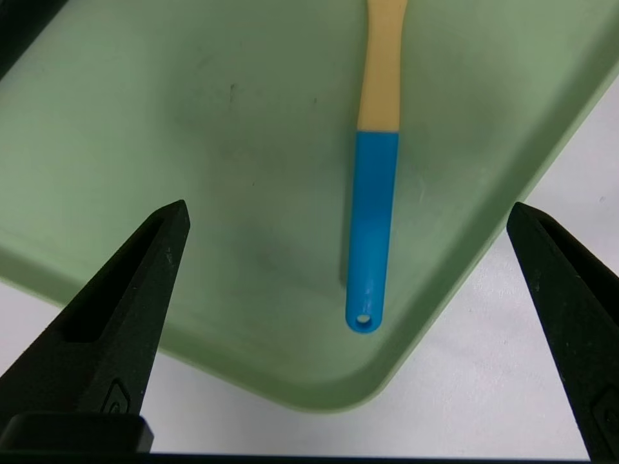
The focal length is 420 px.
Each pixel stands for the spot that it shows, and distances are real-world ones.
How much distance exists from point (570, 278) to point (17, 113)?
19.1 centimetres

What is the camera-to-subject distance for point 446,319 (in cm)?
18.1

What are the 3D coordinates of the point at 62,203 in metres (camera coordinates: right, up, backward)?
(-0.103, 0.012, -0.173)

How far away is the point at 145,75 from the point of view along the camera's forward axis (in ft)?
0.496

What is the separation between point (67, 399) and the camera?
0.062 meters

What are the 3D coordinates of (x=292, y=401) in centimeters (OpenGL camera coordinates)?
(-0.8, -7.9, -19.4)

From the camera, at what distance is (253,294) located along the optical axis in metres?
0.183

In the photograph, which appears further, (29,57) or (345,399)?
(345,399)

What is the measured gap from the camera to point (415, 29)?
0.139 m

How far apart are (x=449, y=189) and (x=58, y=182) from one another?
15.5cm

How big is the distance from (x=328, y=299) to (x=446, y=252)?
0.173 feet

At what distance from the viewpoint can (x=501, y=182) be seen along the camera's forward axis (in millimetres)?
154

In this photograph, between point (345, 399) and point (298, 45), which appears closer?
point (298, 45)

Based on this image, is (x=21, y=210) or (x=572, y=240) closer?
(x=572, y=240)

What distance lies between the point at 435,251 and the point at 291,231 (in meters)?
0.059

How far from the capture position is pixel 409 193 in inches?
6.29

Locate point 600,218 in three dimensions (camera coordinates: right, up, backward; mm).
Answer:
(111, 5, -159)

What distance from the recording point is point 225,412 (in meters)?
0.213

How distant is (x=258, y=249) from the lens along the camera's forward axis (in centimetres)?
17.4

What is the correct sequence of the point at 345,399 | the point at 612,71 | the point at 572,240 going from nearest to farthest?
the point at 572,240 → the point at 612,71 → the point at 345,399

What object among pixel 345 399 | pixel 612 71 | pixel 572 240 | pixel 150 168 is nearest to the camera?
pixel 572 240

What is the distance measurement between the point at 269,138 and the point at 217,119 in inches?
0.80

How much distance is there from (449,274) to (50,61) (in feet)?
0.559
